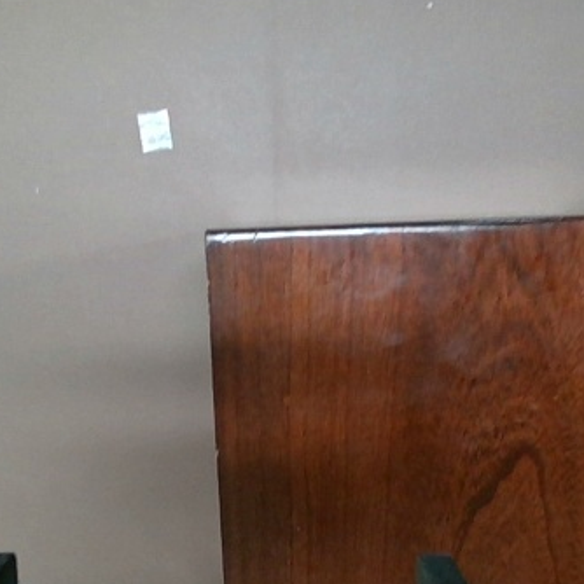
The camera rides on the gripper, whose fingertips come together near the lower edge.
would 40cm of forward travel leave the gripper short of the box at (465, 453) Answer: nope
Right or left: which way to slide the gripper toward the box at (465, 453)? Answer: right
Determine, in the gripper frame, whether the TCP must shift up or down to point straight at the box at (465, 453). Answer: down
